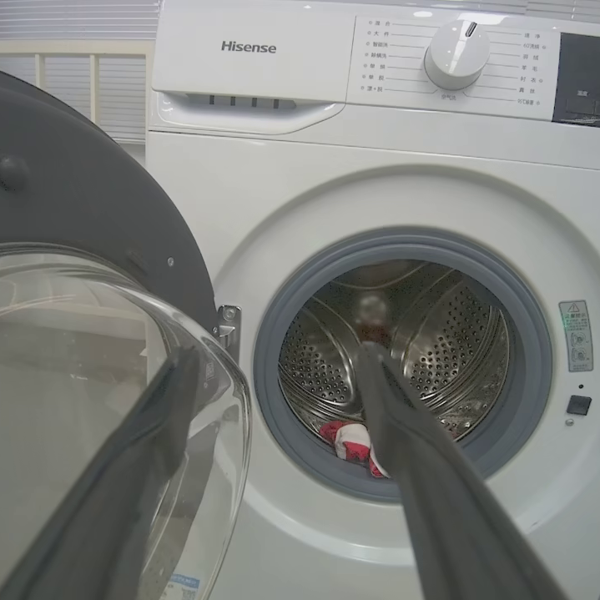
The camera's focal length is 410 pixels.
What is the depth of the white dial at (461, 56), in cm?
36.1
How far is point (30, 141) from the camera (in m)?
0.18
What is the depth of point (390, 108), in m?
0.38
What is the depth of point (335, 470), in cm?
49.6
